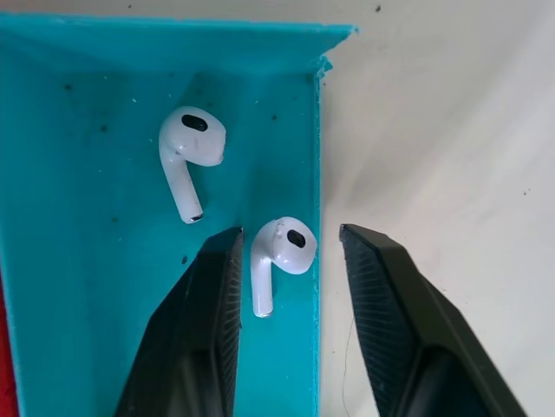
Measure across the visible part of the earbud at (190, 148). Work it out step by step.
True size ≈ 3.5 cm
Opposite edges: (180, 214), (197, 108)
Size in pixels = √((197 − 180)² + (214 − 108)²) = 107 px
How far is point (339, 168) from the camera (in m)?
0.121
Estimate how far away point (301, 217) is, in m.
0.122
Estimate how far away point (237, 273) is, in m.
0.084
